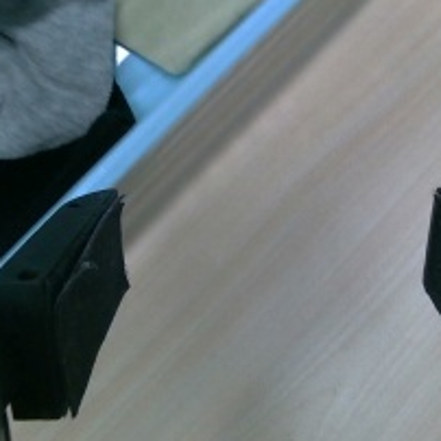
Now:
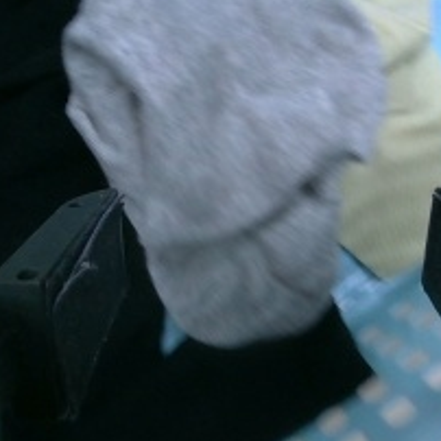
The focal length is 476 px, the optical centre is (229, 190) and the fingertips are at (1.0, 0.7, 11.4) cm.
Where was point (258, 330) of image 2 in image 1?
[40, 131]
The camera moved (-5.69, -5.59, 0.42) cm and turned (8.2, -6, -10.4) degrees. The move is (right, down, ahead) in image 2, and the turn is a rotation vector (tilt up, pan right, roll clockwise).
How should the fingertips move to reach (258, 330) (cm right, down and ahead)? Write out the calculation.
Same point in image 1: (40, 131)
Lens distortion: small
With the camera's turn undone = (40, 131) rotated by (-8.2, 6, 10.4) degrees = (104, 173)
Shift in y = 173 − 330 = -157 px
Pixels from centre = 173 − 190 = -17 px
Depth = (focal length × move down − pixels from centre × move ahead) / shift = (476 × (-5.59) − (-17) × 0.42) / (-157) = (-2660.84 − (-7.14)) / (-157) = -2653.7 / (-157) = 16.9 cm
Right of the camera = (x − centre x) × depth / focal length = (258 − 229) × 16.9 / 476 = 1.0 cm
Down from the camera = (y − centre y) × depth / focal length = (330 − 190) × 16.9 / 476 = 5.0 cm
Offset = (right, down, depth) − fingertips = (1.0, 5.0, 16.9) − (1.0, 0.7, 11.4) = (0.0, 4.3, 5.5) cm
Is that point where the fingertips would close? no
